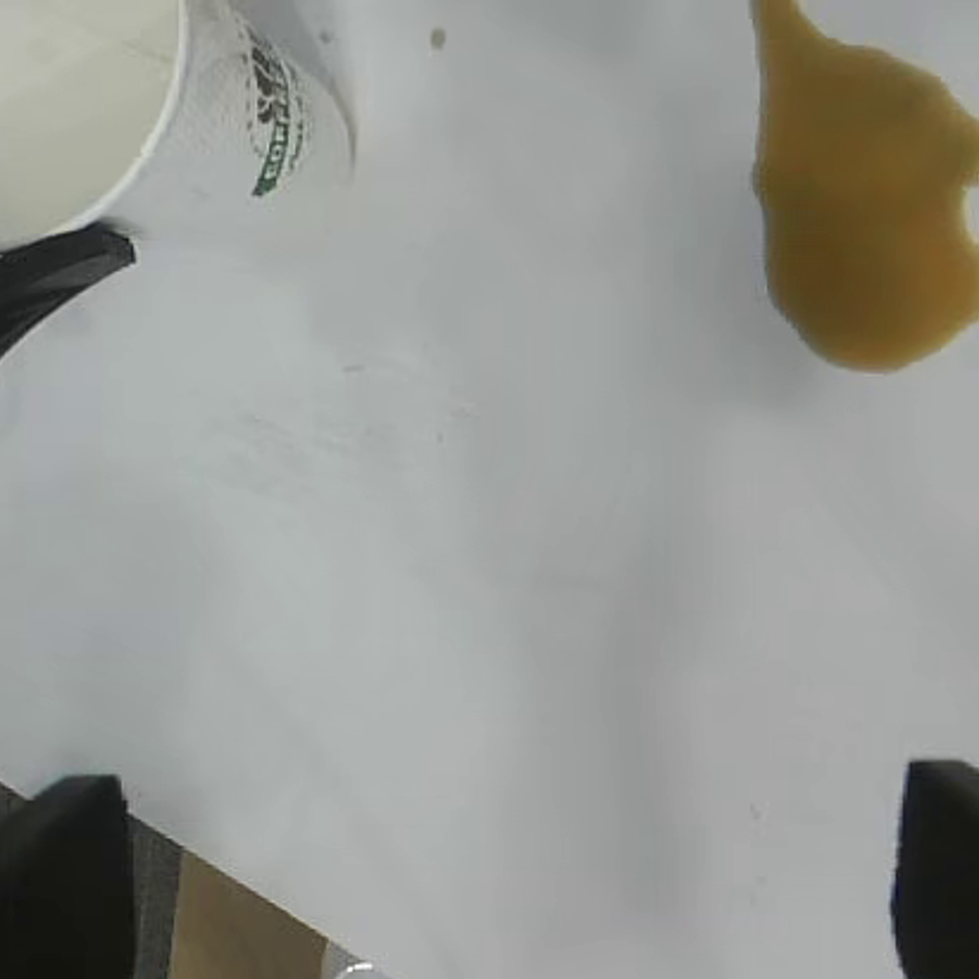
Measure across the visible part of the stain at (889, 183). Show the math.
Real span ~ 5.7 cm
Edge pixels: (756, 187), (977, 181)
Span in the image = sqrt((977 - 756)**2 + (187 - 181)**2) = 221 px
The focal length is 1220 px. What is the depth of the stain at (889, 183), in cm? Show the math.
Depth = focal length * real span / span in the image = 1220 * 5.7 / 221 = 31.5 cm
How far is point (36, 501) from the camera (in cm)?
49.0
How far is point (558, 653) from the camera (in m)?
0.382
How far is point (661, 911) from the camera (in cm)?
37.3
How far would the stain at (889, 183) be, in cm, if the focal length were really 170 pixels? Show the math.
Depth = focal length * real span / span in the image = 170 * 5.7 / 221 = 4.4 cm
